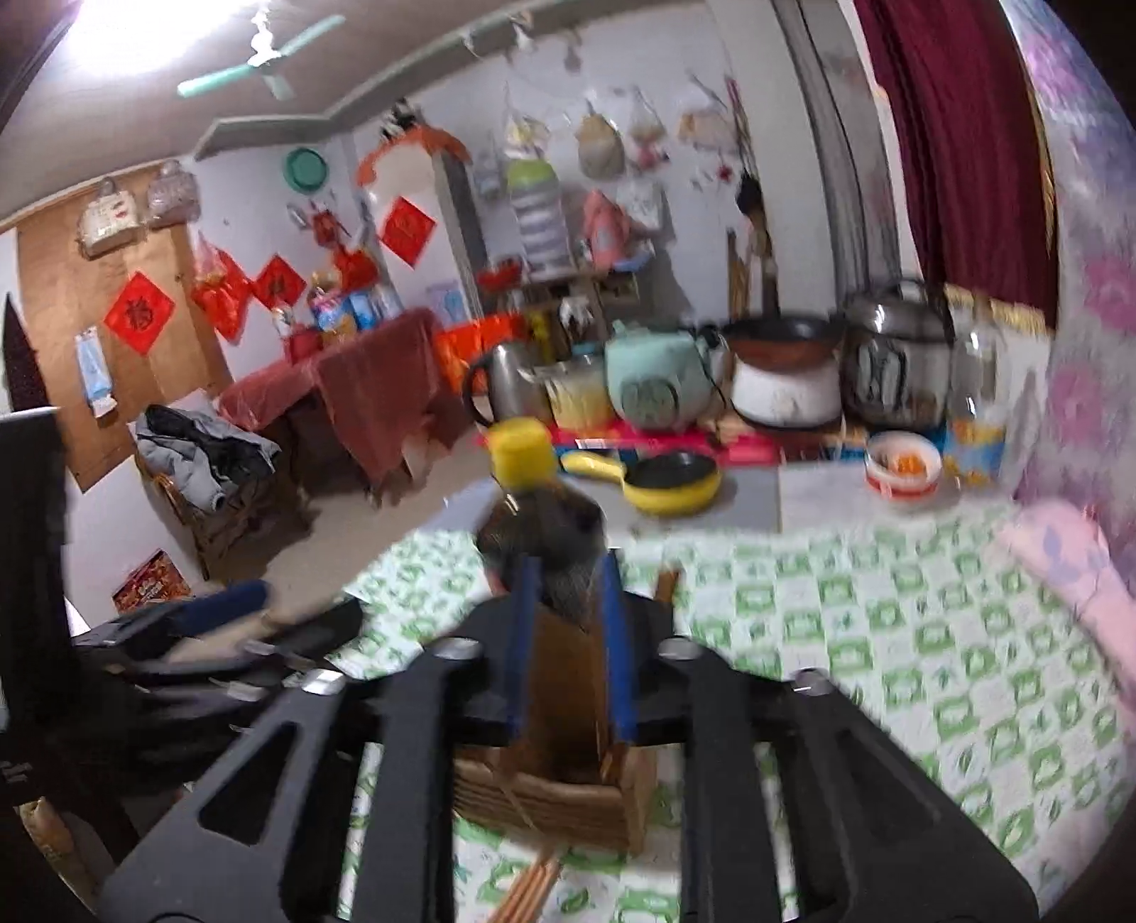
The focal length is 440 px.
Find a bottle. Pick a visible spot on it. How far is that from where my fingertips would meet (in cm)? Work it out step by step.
Where the fingertips would meet: at (572, 575), depth ≈ 12.9 cm
Bottle: at (542, 517), depth ≈ 22.4 cm
Forward = object depth - fingertip depth = 22.4 - 12.9 = 9.5 cm
Right of the fingertips ≈ -1.5 cm
Down from the fingertips ≈ -0.4 cm
Total distance = √(forward² + right² + down²) = √(9.5² + (-1.5)² + (-0.4)²) = 9.6 cm
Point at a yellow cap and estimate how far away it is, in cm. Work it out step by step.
Location: (522, 456)
Edge pixels: (513, 419), (530, 487)
Size in the image = √((530 - 513)² + (487 - 419)²) = 70 px
Physical size ≈ 3.8 cm
Depth = focal length × physical size / size in the image = 440 × 3.8 / 70 = 23.9 cm
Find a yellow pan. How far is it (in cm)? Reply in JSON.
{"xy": [676, 482], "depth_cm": 62.3}
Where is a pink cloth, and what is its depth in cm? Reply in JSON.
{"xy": [380, 385], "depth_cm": 175.7}
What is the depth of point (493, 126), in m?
1.988
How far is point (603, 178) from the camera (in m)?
1.967
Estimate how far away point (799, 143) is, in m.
1.417
